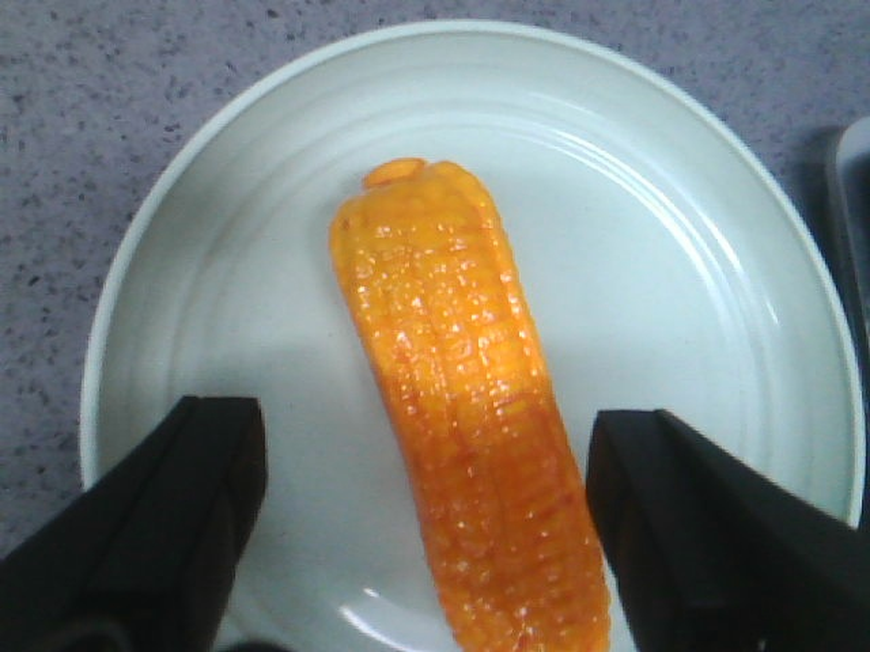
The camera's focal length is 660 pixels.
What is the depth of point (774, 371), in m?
0.194
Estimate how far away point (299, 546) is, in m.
0.167
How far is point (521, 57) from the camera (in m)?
0.189
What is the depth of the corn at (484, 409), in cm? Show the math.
Real size ≈ 3.6 cm
Opposite edges: (398, 437), (550, 388)
Apparent size = √((550 - 398)² + (437 - 388)²) = 160 px
Distance from the camera = focal length · real size / apparent size = 660 · 3.6 / 160 = 14.8 cm
